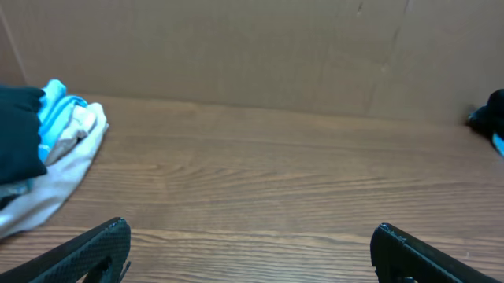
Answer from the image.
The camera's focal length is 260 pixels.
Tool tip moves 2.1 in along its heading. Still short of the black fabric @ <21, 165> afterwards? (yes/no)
yes
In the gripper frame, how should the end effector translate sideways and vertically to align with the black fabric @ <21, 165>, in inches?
left by 8.1 in, then down by 1.8 in
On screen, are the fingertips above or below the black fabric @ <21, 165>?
below
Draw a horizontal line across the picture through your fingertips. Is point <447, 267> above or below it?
below
